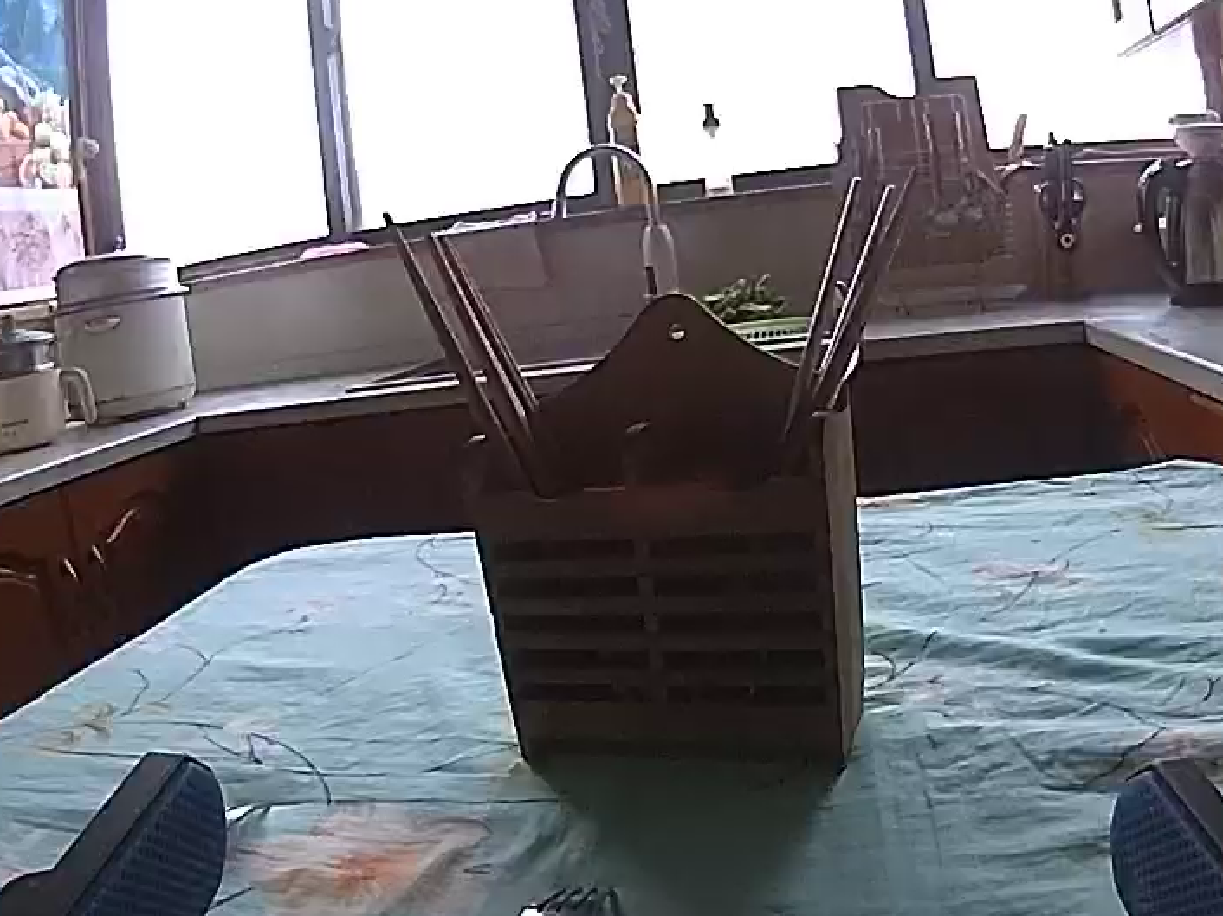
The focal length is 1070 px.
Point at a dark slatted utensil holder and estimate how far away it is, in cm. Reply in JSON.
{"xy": [662, 619], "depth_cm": 40.9}
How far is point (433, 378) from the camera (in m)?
1.751
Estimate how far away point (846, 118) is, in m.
1.856
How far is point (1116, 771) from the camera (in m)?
0.351
